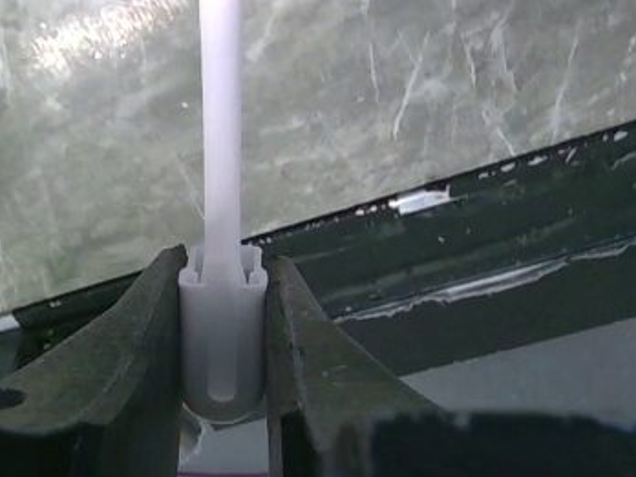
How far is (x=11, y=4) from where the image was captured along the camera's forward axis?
290mm

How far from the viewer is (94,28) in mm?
299

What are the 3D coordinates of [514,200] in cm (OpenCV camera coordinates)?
(9.5, -1.9, 35.8)

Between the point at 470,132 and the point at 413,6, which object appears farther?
the point at 470,132

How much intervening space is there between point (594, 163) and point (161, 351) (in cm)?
30.1

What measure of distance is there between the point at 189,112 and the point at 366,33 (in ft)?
0.29

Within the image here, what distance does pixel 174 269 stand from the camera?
0.412 feet

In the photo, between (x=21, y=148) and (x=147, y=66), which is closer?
(x=147, y=66)

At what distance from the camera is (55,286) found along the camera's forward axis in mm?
388

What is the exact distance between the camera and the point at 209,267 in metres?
0.12

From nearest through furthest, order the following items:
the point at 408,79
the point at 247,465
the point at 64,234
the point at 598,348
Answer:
1. the point at 408,79
2. the point at 64,234
3. the point at 598,348
4. the point at 247,465

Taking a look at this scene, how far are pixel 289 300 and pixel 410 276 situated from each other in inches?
10.99

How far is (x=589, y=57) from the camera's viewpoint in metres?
0.31

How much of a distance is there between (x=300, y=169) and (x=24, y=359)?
189 mm

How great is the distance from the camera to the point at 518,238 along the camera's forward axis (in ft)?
1.22

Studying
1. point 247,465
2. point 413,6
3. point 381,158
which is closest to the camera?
point 413,6

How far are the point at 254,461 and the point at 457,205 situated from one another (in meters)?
0.23

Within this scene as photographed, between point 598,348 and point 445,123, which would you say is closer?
point 445,123

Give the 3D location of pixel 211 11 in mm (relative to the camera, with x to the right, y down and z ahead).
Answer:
(-16, -35, 107)

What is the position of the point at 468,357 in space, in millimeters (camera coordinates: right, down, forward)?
(84, 66, 419)

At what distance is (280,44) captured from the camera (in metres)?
0.31

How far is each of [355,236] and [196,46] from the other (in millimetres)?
127

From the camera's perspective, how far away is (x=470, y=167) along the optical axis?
347 mm
